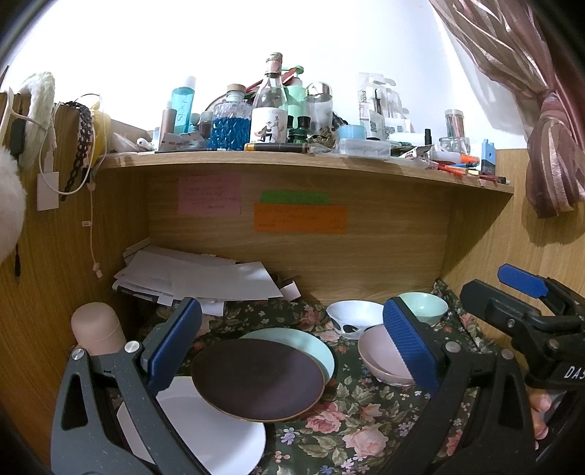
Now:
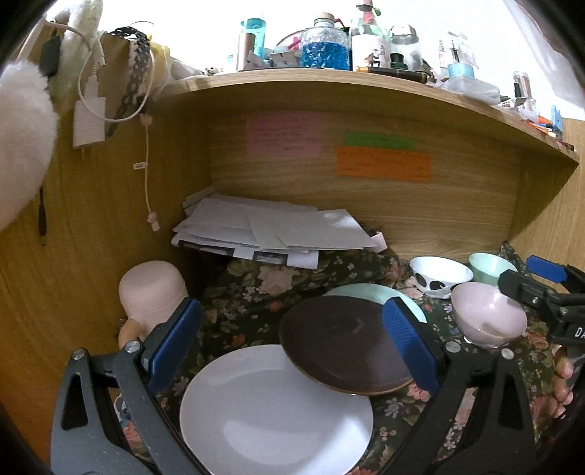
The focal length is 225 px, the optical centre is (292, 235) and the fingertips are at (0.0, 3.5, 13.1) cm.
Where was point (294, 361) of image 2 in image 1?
[202, 393]
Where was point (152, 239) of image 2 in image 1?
[95, 284]
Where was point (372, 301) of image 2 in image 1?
[282, 343]
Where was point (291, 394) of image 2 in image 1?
[201, 418]
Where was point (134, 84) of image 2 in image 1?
[79, 160]
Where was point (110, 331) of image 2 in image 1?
[62, 354]
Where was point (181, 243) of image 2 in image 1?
[119, 288]
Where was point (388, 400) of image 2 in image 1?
[285, 429]
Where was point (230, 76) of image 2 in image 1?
[148, 157]
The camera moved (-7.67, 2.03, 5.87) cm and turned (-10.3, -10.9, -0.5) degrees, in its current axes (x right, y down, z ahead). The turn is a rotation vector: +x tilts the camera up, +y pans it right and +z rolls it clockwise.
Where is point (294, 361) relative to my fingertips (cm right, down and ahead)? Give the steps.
Same point in image 1: (202, 393)
Lens distortion: too large to triangulate
Estimated depth ≈ 21.8 cm
Right of the camera ≈ 0.2 cm
Down from the camera ≈ 13.8 cm
From the fingertips = (right, down, depth) - fingertips = (0.2, 13.8, 21.8) - (0.0, 3.5, 13.1) = (0.2, 10.3, 8.7) cm
If I closed now, would that point be between the fingertips? no
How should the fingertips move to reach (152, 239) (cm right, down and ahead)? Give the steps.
Same point in image 1: (95, 284)
Lens distortion: too large to triangulate
Estimated depth ≈ 25.9 cm
Right of the camera ≈ -18.8 cm
Down from the camera ≈ 0.5 cm
From the fingertips = (right, down, depth) - fingertips = (-18.8, 0.5, 25.9) - (0.0, 3.5, 13.1) = (-18.8, -3.0, 12.8) cm
If I closed now, would that point be between the fingertips? no
